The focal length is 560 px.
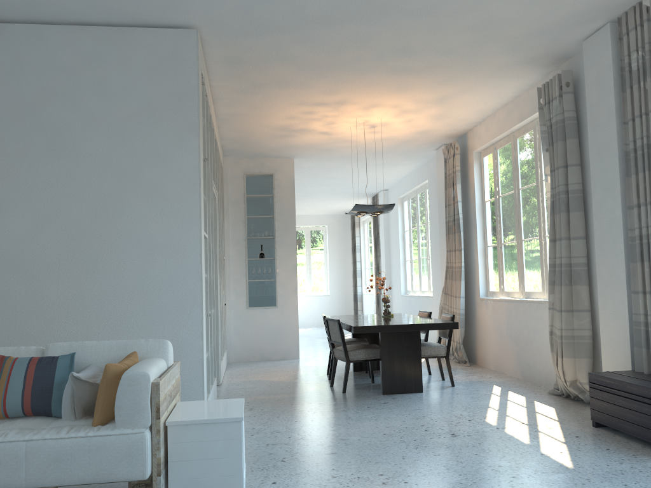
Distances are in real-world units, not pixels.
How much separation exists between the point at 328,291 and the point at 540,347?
34.8 feet

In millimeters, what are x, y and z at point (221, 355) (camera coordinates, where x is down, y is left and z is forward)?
(1332, 1326, 7192)

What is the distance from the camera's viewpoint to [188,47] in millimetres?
4458

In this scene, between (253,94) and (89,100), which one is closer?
(89,100)

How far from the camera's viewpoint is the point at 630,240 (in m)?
4.42

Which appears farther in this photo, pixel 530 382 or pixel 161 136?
pixel 530 382

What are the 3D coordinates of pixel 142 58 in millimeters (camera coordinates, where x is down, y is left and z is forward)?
(-1503, 1432, 4402)

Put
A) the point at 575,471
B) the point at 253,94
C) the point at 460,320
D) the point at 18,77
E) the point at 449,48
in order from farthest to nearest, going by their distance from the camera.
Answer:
the point at 460,320, the point at 253,94, the point at 449,48, the point at 18,77, the point at 575,471

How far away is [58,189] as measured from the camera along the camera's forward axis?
425 cm

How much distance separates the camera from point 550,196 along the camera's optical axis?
5.56 meters

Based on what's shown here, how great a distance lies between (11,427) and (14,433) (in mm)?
169

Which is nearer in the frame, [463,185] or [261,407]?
[261,407]

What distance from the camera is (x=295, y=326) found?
353 inches

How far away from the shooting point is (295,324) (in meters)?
8.98

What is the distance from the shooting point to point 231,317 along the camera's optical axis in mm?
8857

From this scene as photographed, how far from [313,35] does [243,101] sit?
5.92ft

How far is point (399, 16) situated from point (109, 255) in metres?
2.91

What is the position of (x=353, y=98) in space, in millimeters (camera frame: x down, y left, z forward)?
(-1713, -310, 6311)

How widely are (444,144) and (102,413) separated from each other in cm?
690

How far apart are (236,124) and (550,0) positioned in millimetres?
4097

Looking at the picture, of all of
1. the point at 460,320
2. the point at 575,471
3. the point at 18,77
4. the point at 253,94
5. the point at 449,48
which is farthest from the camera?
the point at 460,320

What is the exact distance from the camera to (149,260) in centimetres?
431

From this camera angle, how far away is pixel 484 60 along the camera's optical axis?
17.5 ft
